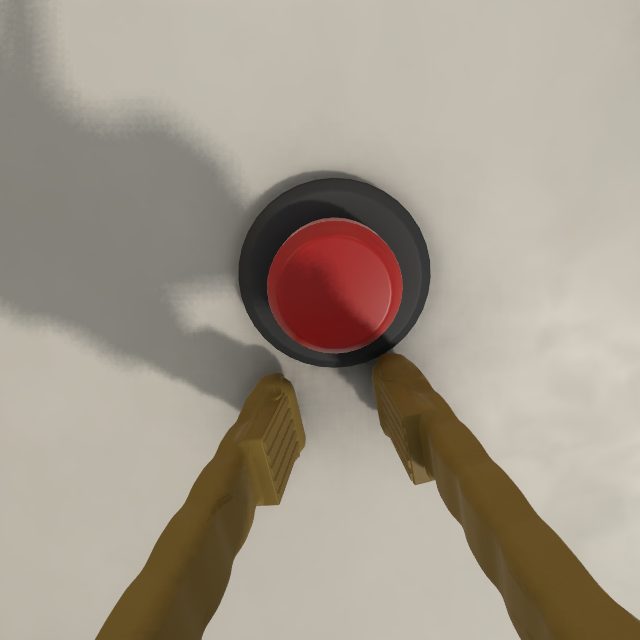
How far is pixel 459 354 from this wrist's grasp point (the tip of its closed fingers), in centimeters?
5.2

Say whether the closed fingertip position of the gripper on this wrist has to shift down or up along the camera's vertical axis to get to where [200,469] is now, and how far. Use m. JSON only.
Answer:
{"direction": "down", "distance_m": 0.033}

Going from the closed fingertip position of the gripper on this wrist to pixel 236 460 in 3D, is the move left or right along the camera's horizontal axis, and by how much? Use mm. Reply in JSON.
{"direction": "left", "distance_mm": 31}

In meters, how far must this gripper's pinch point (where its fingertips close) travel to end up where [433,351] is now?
0.043

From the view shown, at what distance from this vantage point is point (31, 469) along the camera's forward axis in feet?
0.648

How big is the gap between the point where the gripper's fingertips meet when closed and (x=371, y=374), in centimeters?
1.9

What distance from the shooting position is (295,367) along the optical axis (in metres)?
0.181

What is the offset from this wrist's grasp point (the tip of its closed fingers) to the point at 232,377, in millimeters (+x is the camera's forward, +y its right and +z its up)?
(9, -43, 9)

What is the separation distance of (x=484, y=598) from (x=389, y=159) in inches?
8.06

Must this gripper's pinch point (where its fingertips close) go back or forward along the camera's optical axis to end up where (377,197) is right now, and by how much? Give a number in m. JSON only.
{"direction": "back", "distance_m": 0.022}

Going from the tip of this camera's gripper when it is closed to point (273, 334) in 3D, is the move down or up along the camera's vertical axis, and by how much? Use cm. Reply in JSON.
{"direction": "up", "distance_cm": 2.7}

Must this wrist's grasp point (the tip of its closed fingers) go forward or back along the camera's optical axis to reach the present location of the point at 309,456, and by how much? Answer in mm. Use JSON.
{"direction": "forward", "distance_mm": 19}

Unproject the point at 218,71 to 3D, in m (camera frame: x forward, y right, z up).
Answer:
(0.151, -0.034, 0.084)

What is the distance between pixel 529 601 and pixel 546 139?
0.142 metres

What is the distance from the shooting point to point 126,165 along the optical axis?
0.160 m

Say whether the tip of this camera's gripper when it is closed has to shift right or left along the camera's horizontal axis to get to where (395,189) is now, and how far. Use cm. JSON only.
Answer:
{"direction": "right", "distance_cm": 2.0}

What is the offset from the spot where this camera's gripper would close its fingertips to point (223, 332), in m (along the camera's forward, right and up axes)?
(0.004, -0.045, 0.027)

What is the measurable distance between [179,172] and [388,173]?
0.075m

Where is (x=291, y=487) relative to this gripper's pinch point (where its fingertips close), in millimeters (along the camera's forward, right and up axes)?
(24, -20, -42)

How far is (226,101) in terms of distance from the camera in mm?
153
